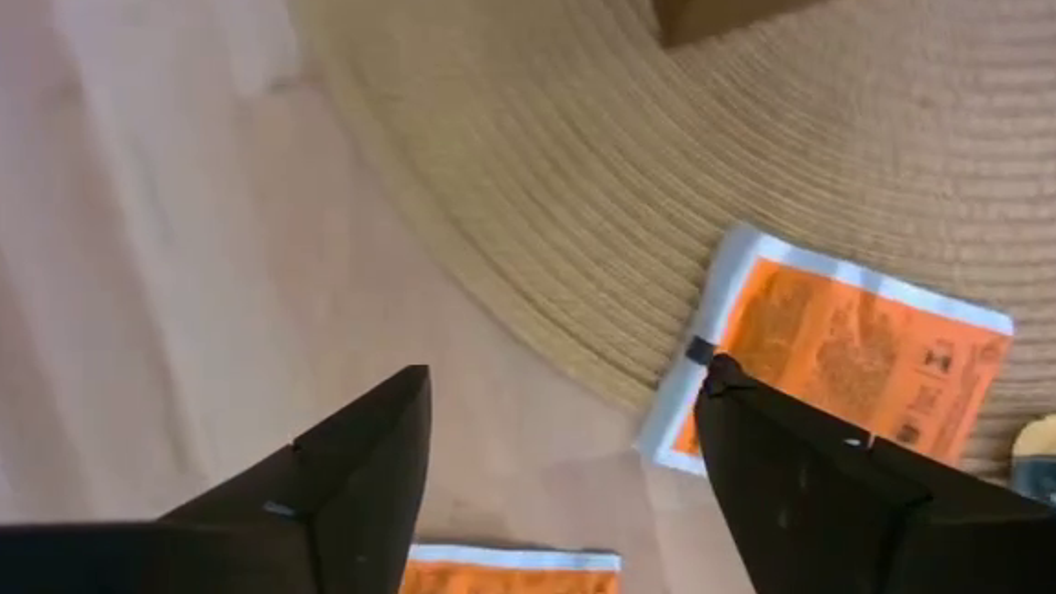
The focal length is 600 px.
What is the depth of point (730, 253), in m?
0.155
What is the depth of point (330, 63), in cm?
16.3
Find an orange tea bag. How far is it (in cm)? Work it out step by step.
Pixel: (882, 351)
Endpoints: (687, 339), (966, 435)
Apparent size = sqrt((966 - 687)^2 + (435 - 339)^2) = 295 px
Real size ≈ 7.5 cm
Distance = focal length * real size / apparent size = 600 * 7.5 / 295 = 15.3 cm
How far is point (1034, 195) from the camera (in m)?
0.144
